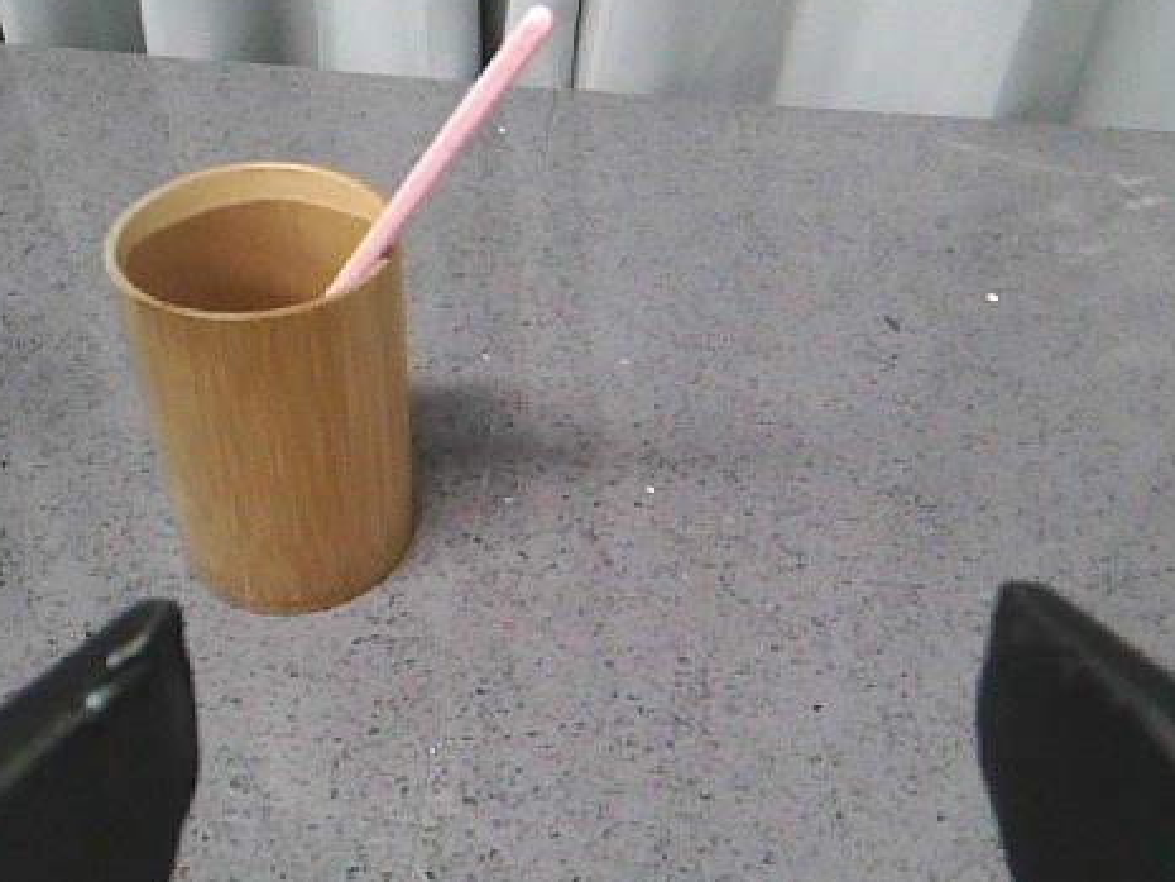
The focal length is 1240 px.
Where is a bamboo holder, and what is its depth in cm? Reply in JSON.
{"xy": [271, 380], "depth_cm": 34.6}
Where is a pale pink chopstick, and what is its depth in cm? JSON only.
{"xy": [534, 26], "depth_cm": 30.1}
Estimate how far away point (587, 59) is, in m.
0.698
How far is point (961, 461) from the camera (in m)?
0.490
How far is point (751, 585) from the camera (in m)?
0.437
